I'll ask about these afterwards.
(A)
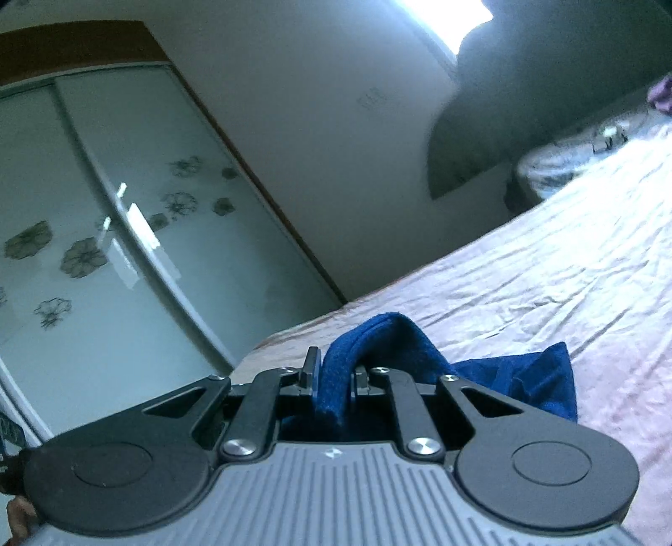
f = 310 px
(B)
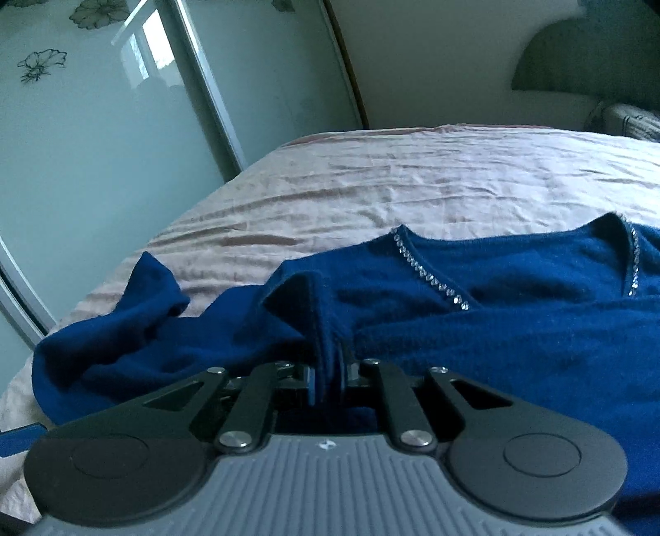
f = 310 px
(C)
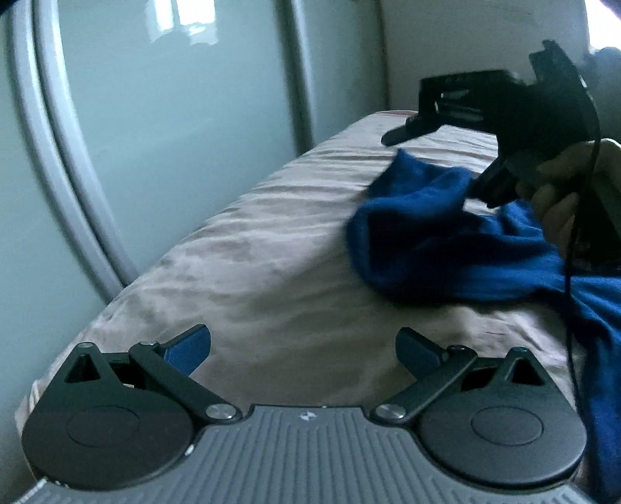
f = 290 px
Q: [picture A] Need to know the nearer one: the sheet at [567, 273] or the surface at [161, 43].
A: the sheet at [567, 273]
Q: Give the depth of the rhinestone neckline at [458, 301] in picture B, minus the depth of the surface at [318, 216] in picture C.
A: -11.7 cm
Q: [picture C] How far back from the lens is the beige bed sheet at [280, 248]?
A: 26.0 cm
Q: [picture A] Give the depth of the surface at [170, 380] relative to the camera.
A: 95.0 cm
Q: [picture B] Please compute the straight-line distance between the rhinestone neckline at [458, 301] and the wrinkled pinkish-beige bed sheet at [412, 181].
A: 22.4 cm
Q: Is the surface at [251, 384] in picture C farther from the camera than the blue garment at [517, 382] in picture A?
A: nope
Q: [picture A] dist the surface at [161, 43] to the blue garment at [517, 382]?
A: 241.4 cm
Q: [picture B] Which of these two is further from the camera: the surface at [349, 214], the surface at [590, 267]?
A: the surface at [349, 214]
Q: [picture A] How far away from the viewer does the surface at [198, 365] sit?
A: 104.7 cm
